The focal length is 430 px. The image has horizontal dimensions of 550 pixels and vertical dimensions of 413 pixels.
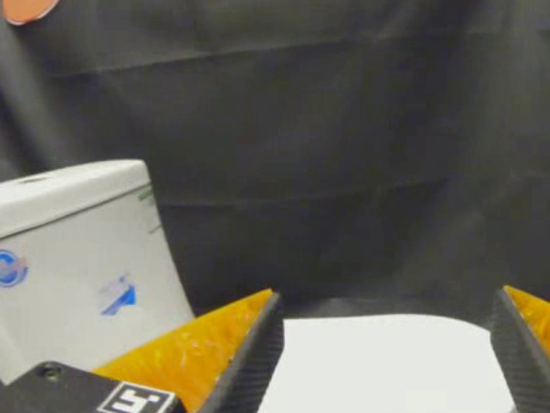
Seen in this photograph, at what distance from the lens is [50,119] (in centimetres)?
112.0

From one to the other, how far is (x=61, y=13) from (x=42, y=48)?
128 mm

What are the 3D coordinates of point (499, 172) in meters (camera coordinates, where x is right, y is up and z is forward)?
(0.541, 0.084, 0.930)

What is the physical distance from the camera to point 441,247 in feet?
3.469

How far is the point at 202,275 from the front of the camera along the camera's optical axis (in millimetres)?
1227

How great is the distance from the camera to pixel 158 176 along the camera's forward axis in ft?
3.678

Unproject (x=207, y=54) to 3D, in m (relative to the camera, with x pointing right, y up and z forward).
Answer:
(-0.180, 0.406, 0.967)

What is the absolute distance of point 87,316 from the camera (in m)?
0.466

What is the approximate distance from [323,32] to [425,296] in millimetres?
845

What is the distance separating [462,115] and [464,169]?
156 mm

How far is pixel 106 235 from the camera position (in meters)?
0.531

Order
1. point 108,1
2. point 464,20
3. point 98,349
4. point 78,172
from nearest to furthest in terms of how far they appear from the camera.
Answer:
point 98,349
point 78,172
point 464,20
point 108,1

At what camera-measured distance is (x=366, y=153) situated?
0.992m

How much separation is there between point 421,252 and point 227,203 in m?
0.528

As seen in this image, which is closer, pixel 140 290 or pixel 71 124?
pixel 140 290

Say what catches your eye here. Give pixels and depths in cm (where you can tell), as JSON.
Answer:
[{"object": "black cloth wall", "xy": [358, 126], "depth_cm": 96.7}, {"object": "tank", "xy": [56, 263], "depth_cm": 43.4}, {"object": "white lid", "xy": [385, 388]}]

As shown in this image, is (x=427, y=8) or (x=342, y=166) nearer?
(x=427, y=8)

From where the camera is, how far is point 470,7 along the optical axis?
0.790 m
